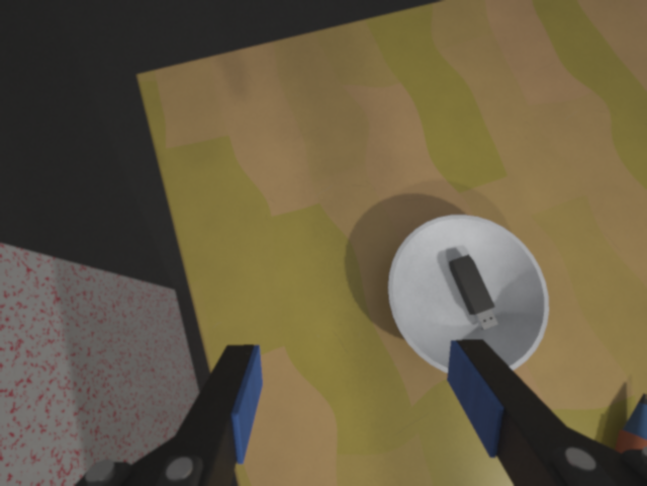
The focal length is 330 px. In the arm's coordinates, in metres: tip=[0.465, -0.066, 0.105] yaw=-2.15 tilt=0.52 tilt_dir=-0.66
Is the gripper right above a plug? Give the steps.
Plug: at (473, 291)
Where the gripper would land: (329, 342)
Gap right in the picture ≈ 0.105 m
Gap up in the picture ≈ 0.034 m
Picture right, in the arm's axes = (cos(yaw), sin(yaw)) = (cos(-2.15), sin(-2.15)) = (-0.547, -0.837)
Picture up, in the arm's axes = (-sin(yaw), cos(yaw)) = (0.837, -0.547)
Move = gap right · picture right + gap up · picture up = 0.105 · (-0.547, -0.837) + 0.034 · (0.837, -0.547) = (-0.029, -0.106) m
Target = tip + move = (0.465, -0.066) + (-0.029, -0.106) = (0.436, -0.172) m
Length of the move = √((-0.029)² + (-0.106)²) = 0.110 m
Lined up (within 0.02 m)? 0.110 ≥ 0.02, so no
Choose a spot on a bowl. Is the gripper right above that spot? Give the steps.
Bowl: at (441, 301)
Where the gripper would land: (329, 342)
Gap right in the picture ≈ 0.085 m
Gap up in the picture ≈ 0.028 m
Picture right, in the arm's axes = (cos(yaw), sin(yaw)) = (cos(-2.15), sin(-2.15)) = (-0.547, -0.837)
Picture up, in the arm's axes = (-sin(yaw), cos(yaw)) = (0.837, -0.547)
Move = gap right · picture right + gap up · picture up = 0.085 · (-0.547, -0.837) + 0.028 · (0.837, -0.547) = (-0.023, -0.086) m
Target = tip + move = (0.465, -0.066) + (-0.023, -0.086) = (0.442, -0.152) m
Length of the move = √((-0.023)² + (-0.086)²) = 0.089 m
Lined up (within 0.02 m)? 0.089 ≥ 0.02, so no
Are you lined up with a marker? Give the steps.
Marker: at (634, 428)
Where the gripper would land: (329, 342)
Gap right in the picture ≈ 0.207 m
Gap up in the picture ≈ -0.061 m
Picture right, in the arm's axes = (cos(yaw), sin(yaw)) = (cos(-2.15), sin(-2.15)) = (-0.547, -0.837)
Picture up, in the arm's axes = (-sin(yaw), cos(yaw)) = (0.837, -0.547)
Move = gap right · picture right + gap up · picture up = 0.207 · (-0.547, -0.837) + (-0.061) · (0.837, -0.547) = (-0.164, -0.140) m
Target = tip + move = (0.465, -0.066) + (-0.164, -0.140) = (0.301, -0.206) m
Length of the move = √((-0.164)² + (-0.140)²) = 0.216 m
Lined up (within 0.02 m)? 0.216 ≥ 0.02, so no
